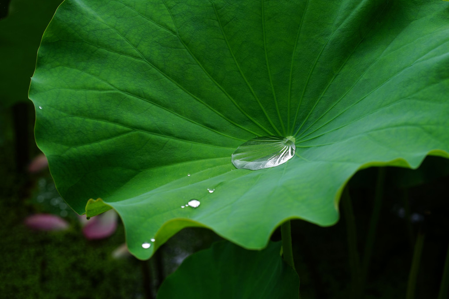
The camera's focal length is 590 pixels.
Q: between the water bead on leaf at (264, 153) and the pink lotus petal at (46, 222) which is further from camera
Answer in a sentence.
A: Of the water bead on leaf at (264, 153) and the pink lotus petal at (46, 222), the more remote from the camera is the pink lotus petal.
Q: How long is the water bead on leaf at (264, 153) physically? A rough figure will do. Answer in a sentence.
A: The longest visible dimension of the water bead on leaf at (264, 153) is 2 inches.
